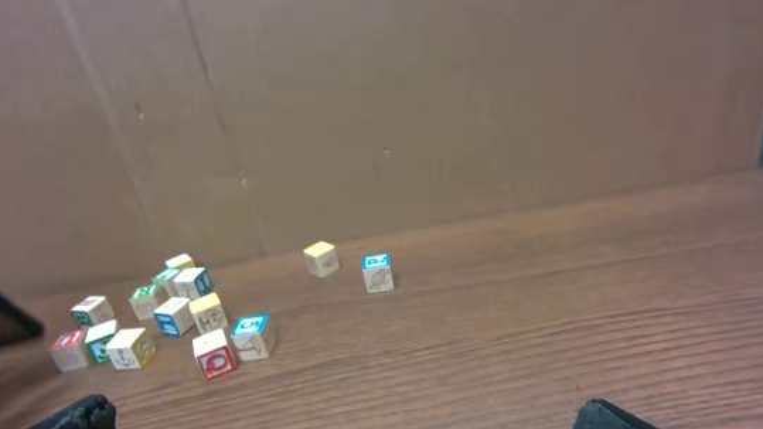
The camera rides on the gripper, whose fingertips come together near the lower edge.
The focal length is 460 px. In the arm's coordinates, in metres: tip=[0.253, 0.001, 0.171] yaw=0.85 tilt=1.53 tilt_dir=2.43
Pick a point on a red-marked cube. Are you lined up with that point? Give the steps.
Red-marked cube: at (214, 358)
Spot straight below the gripper: below the picture
Offset right in the picture ≈ -0.168 m
Offset up in the picture ≈ 0.256 m
Picture right, in the arm's axes = (cos(yaw), sin(yaw)) = (cos(0.85), sin(0.85)) = (0.660, 0.751)
Picture up, in the arm's axes = (-sin(yaw), cos(yaw)) = (-0.751, 0.660)
Move = offset right * picture right + offset up * picture up = -0.168 * (0.660, 0.751) + 0.256 * (-0.751, 0.660) = (-0.303, 0.043) m
New position = tip + move = (0.253, 0.001) + (-0.303, 0.043) = (-0.050, 0.044) m
Length of the move = sqrt((-0.303)^2 + 0.043^2) = 0.306 m
Lined up (within 0.02 m)? 0.306 >= 0.02, so no
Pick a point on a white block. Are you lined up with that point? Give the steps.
White block: at (173, 313)
Spot straight below the gripper: below the picture
Offset right in the picture ≈ -0.233 m
Offset up in the picture ≈ 0.333 m
Picture right, in the arm's axes = (cos(yaw), sin(yaw)) = (cos(0.85), sin(0.85)) = (0.660, 0.751)
Picture up, in the arm's axes = (-sin(yaw), cos(yaw)) = (-0.751, 0.660)
Move = offset right * picture right + offset up * picture up = -0.233 * (0.660, 0.751) + 0.333 * (-0.751, 0.660) = (-0.404, 0.045) m
New position = tip + move = (0.253, 0.001) + (-0.404, 0.045) = (-0.151, 0.046) m
Length of the move = sqrt((-0.404)^2 + 0.045^2) = 0.406 m
Lined up (within 0.02 m)? 0.406 >= 0.02, so no
